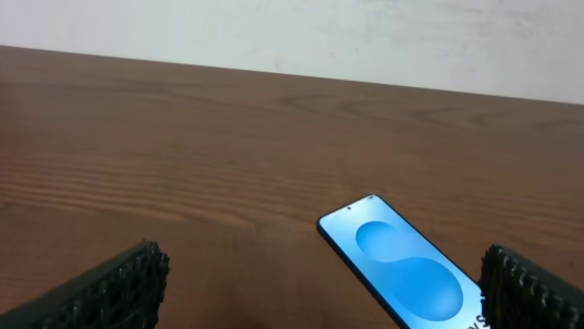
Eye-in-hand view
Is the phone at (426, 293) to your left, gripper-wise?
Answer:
No.
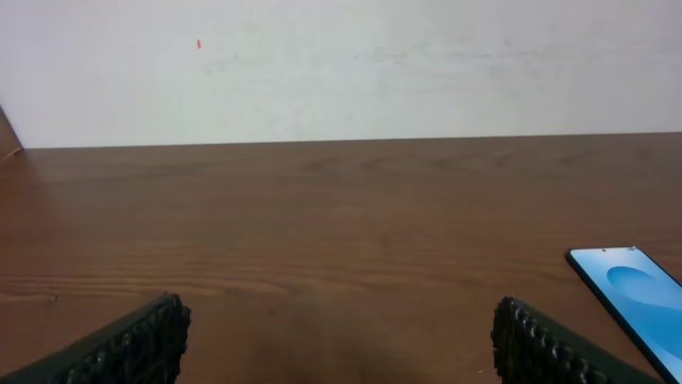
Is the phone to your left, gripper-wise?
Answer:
No.
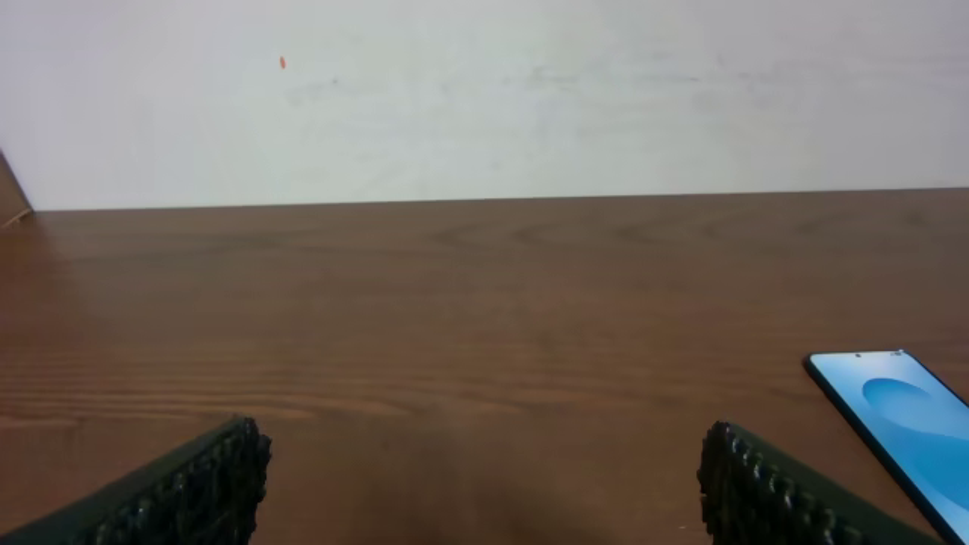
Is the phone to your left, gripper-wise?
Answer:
No.
